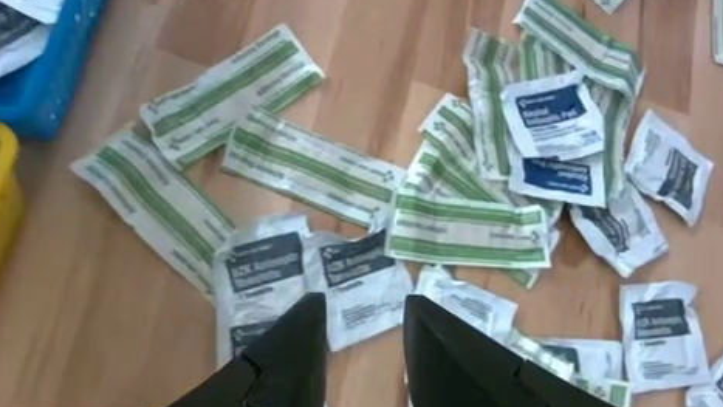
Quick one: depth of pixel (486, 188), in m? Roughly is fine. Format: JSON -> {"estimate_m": 0.26}
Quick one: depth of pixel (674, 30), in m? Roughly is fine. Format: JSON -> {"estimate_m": 0.34}
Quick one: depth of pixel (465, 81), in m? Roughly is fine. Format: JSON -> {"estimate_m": 0.28}
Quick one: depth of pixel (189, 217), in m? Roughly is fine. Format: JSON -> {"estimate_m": 0.22}
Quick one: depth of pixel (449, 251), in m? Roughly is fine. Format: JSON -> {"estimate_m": 0.25}
